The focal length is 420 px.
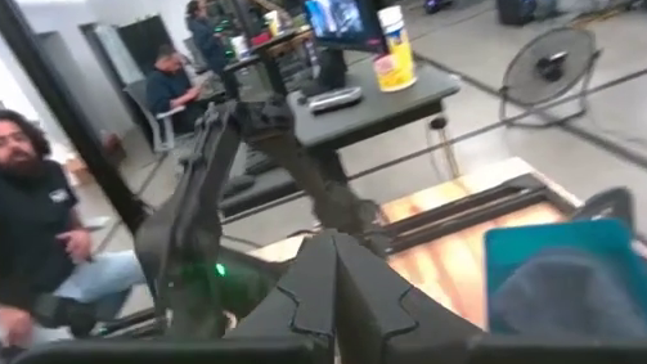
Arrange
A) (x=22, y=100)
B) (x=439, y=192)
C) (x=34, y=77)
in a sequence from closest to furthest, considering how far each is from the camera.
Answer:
(x=34, y=77) < (x=439, y=192) < (x=22, y=100)

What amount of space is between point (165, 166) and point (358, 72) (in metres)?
3.818

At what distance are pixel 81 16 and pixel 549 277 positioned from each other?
5.828 metres

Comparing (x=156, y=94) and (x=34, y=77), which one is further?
(x=156, y=94)

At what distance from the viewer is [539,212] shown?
79.0cm

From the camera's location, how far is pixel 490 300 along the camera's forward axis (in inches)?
23.67

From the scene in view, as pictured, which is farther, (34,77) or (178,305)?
(34,77)

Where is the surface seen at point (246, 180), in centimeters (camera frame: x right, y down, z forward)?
(-22.5, -0.4, 119.5)

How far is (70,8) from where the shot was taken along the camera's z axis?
4.832 meters

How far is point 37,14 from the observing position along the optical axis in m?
4.779

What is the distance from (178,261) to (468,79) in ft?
13.389

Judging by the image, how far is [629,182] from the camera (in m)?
2.094

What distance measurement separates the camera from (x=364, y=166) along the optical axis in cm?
320.5

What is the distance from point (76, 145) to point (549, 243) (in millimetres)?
772

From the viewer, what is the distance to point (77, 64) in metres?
5.029

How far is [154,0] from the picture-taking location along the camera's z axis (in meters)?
4.957

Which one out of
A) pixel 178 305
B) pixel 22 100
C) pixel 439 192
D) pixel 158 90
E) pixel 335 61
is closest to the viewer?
pixel 178 305

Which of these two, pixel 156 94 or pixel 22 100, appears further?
pixel 22 100

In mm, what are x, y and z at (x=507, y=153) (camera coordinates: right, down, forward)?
(1145, -177, 2680)

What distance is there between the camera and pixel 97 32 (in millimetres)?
4927

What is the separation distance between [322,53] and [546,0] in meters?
4.371

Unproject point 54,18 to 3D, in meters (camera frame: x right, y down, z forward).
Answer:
(-3.296, -2.005, 4.828)

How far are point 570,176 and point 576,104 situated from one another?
0.873m
